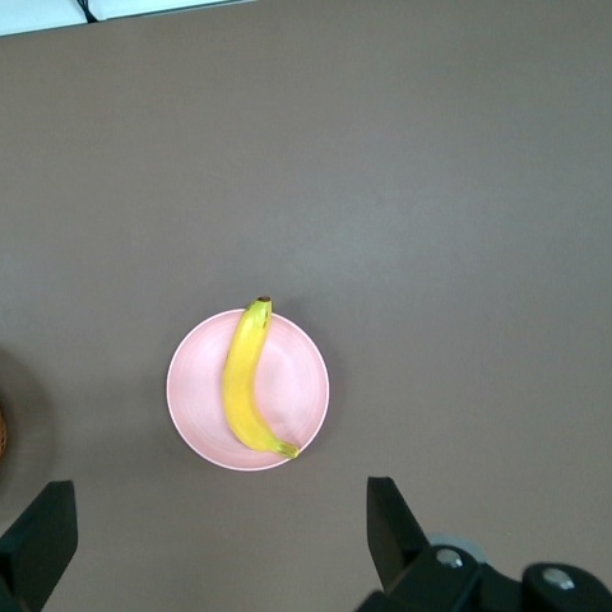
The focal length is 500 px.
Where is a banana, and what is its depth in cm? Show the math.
Position in the image: (247, 383)
Endpoints: (240, 319), (265, 450)
Span in pixels = sqrt((265 - 240)^2 + (450 - 319)^2) = 133 px
True span ≈ 15.9 cm
Depth = focal length * true span / span in pixels = 500 * 15.9 / 133 = 59.8 cm
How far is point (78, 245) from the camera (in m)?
0.63
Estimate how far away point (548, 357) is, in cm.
59.9
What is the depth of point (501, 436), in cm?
60.3
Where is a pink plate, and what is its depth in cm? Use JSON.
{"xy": [301, 383], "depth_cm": 60.8}
